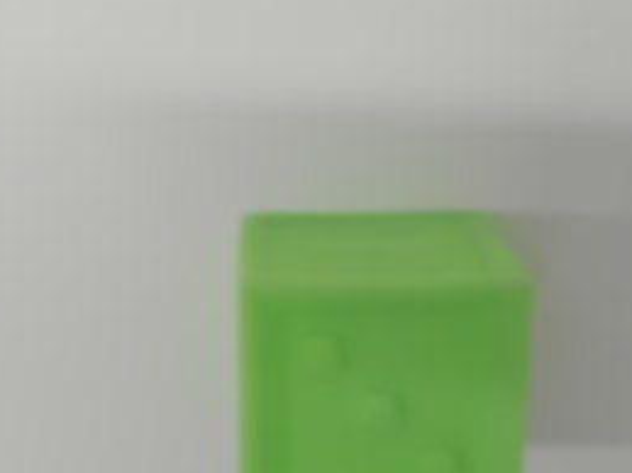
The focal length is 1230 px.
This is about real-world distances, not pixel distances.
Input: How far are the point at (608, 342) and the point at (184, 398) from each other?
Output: Roughly 3.8 inches.
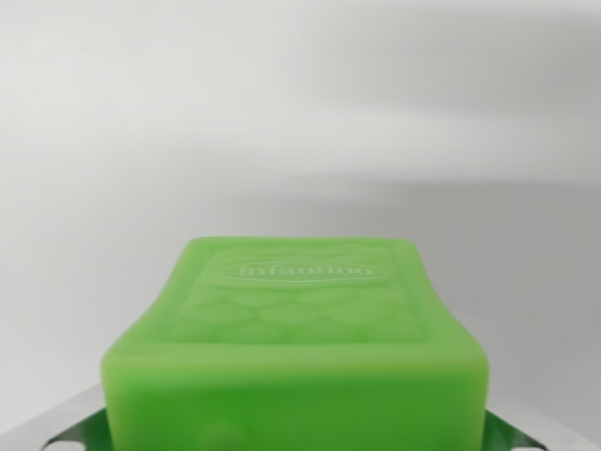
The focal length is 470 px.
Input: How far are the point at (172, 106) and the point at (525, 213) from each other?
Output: Roughly 5.7 inches.
